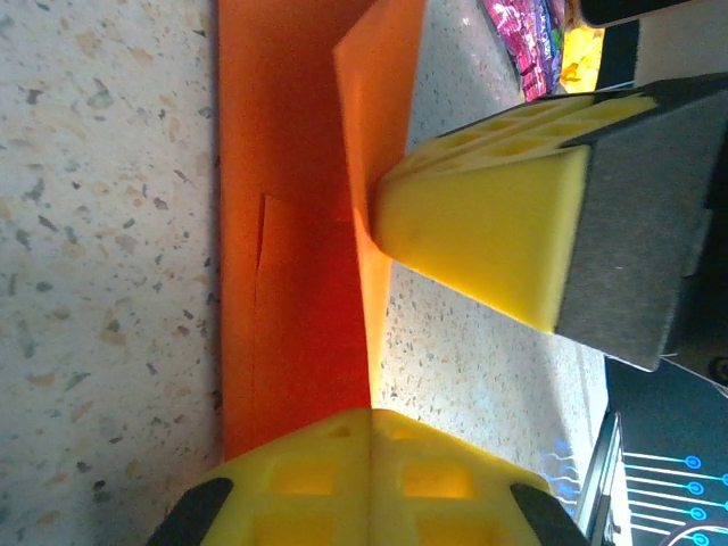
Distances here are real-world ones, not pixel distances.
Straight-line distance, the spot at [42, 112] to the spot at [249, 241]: 4 cm.
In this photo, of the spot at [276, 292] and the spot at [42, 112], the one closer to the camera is the spot at [42, 112].
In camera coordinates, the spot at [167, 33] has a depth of 9 cm.
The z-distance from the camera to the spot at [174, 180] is 8 cm.
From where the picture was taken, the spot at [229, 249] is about 9 cm away.
